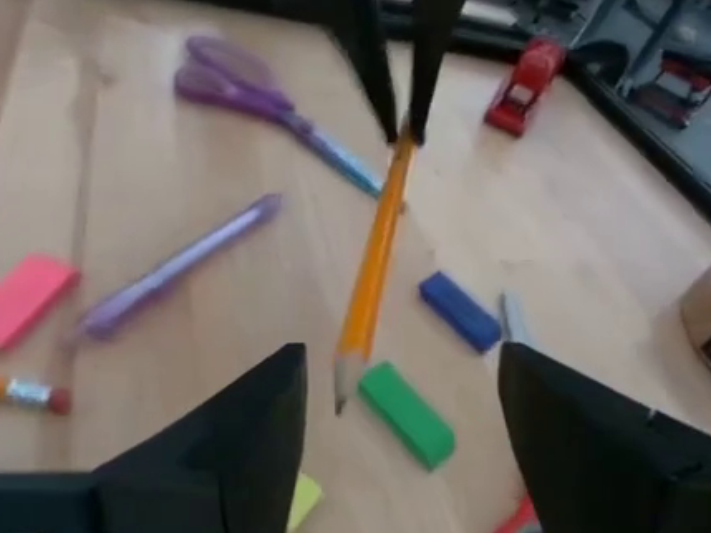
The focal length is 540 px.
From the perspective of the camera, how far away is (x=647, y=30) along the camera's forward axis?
314.5cm

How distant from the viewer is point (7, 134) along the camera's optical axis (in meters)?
0.281

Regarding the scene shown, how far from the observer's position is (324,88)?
42.4cm

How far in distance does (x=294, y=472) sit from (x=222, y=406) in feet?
0.080

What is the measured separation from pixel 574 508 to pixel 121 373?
0.180 metres

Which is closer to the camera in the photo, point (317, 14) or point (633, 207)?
point (317, 14)

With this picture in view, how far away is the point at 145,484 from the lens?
4.2 centimetres

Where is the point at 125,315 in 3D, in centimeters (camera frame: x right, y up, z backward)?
(-9.6, -2.0, -22.3)

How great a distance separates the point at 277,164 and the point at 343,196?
0.151 ft

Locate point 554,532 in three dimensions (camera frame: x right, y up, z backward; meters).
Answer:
(0.031, -0.042, -0.084)

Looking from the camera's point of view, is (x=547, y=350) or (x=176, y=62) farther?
(x=176, y=62)

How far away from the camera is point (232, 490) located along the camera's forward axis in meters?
0.061

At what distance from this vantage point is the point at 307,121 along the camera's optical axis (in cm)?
36.8

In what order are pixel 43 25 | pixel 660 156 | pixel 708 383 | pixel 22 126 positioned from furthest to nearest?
pixel 660 156 > pixel 43 25 > pixel 708 383 > pixel 22 126

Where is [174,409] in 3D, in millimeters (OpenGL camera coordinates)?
(-69, -55, -205)

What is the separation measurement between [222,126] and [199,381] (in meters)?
0.190

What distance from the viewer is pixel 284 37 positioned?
469 millimetres

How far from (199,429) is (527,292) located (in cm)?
28.2

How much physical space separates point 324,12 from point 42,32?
272 mm

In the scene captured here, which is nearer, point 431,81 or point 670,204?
point 431,81

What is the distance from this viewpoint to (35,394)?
0.617ft

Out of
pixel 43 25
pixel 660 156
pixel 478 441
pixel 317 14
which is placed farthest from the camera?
pixel 660 156

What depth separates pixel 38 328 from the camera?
21.1 centimetres
